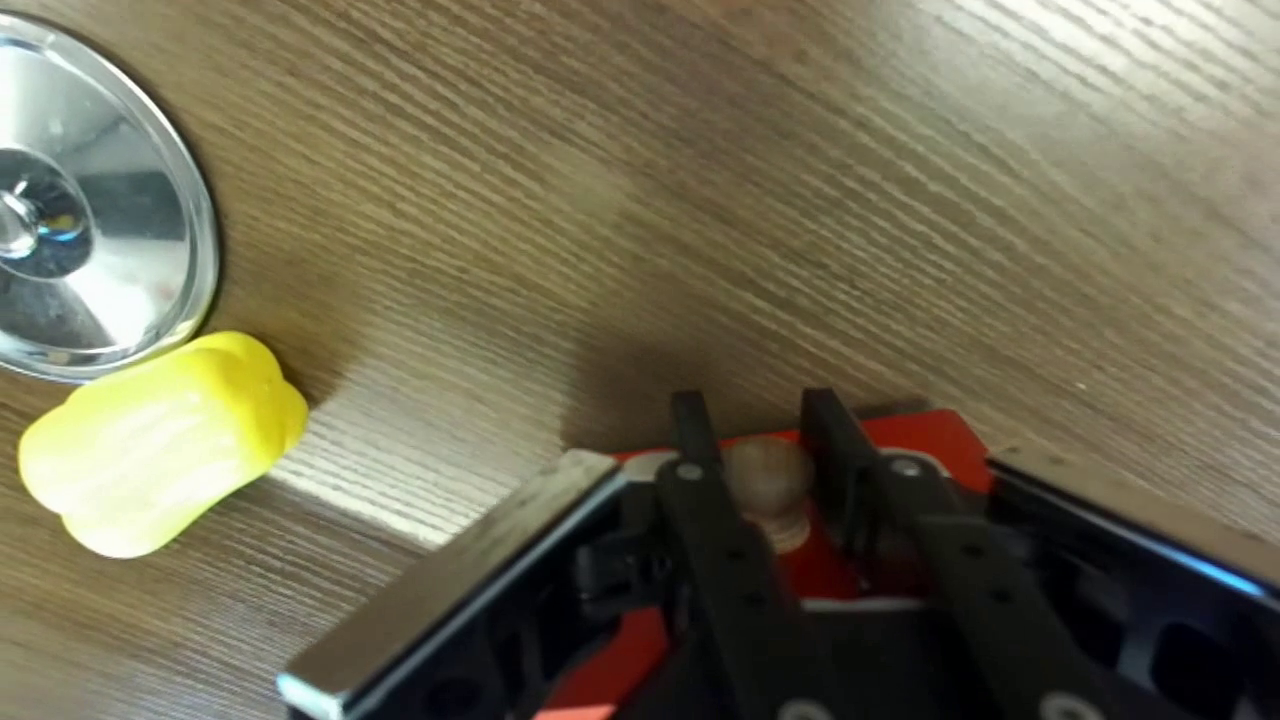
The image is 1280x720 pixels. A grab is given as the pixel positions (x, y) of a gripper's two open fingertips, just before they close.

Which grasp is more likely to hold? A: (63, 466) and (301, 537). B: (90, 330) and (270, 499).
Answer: B

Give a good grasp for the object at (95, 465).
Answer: [[104, 321], [280, 495]]

